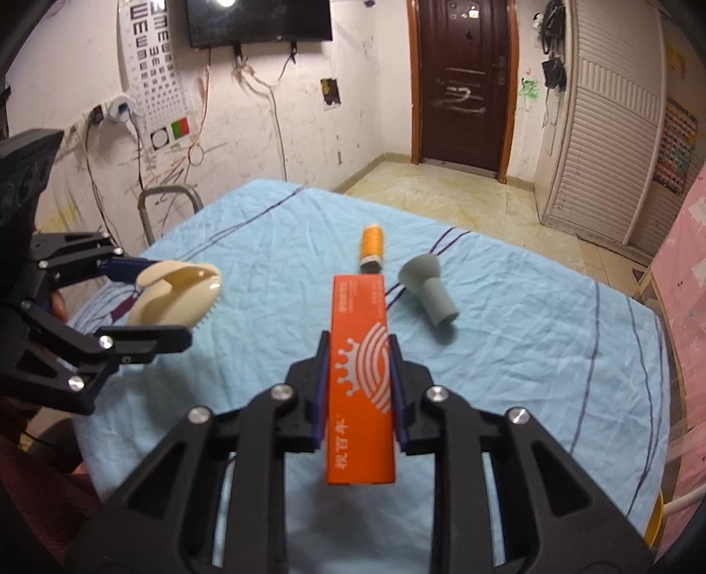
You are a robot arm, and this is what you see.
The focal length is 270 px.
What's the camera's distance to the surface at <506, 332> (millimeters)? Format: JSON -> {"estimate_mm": 169}
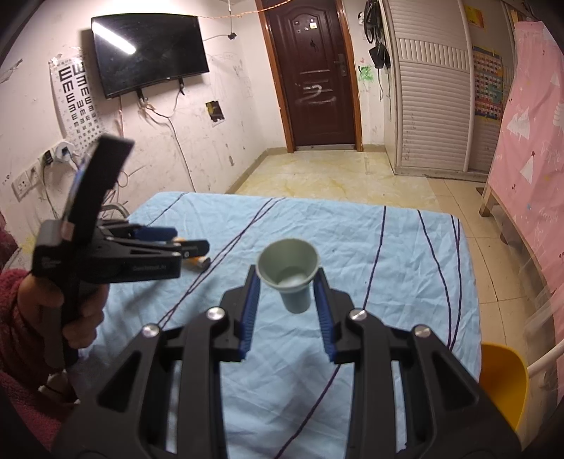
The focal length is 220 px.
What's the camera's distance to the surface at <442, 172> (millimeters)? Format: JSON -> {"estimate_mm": 1570}
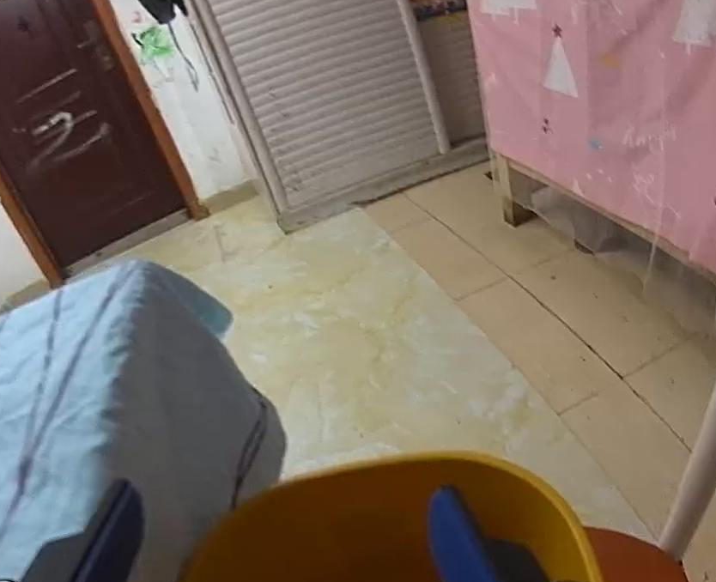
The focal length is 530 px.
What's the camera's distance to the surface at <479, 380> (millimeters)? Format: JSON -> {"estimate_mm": 1194}
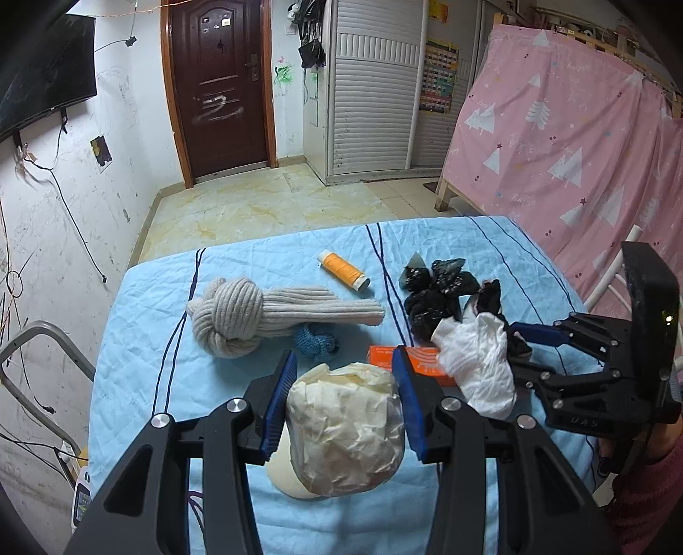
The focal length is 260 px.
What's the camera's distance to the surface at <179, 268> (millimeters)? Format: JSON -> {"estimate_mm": 256}
